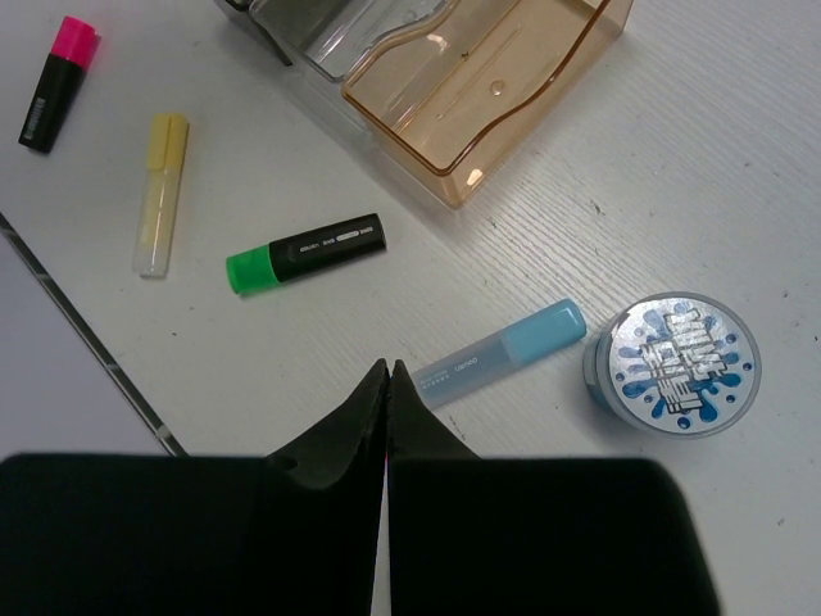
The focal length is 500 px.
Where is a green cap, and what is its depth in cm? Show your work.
Position in the image: (249, 268)
Edge pixels: (245, 252), (257, 291)
Span in pixels = √((257 − 245)² + (291 − 252)²) = 41 px
Real span ≈ 2.6 cm
Depth = focal length × real span / span in pixels = 500 × 2.6 / 41 = 31.7 cm
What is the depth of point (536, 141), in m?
0.310
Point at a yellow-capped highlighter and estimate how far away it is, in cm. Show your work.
Position in the image: (169, 127)
Edge pixels: (148, 276), (171, 114)
Span in pixels = √((171 − 148)² + (276 − 114)²) = 164 px
Real span ≈ 11.5 cm
Depth = focal length × real span / span in pixels = 500 × 11.5 / 164 = 35.1 cm
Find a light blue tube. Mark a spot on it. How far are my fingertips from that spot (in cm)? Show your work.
Where the fingertips would meet: at (389, 371), depth ≈ 14.9 cm
Light blue tube: at (557, 326), depth ≈ 27.8 cm
Ahead = object depth − fingertip depth = 27.8 − 14.9 = 12.9 cm
Right of the fingertips ≈ 8.7 cm
Down from the fingertips ≈ -1.0 cm
Total distance = √(ahead² + right² + down²) = √(12.9² + 8.7² + (-1.0)²) = 15.6 cm
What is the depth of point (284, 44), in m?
0.333
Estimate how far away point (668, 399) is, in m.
0.213
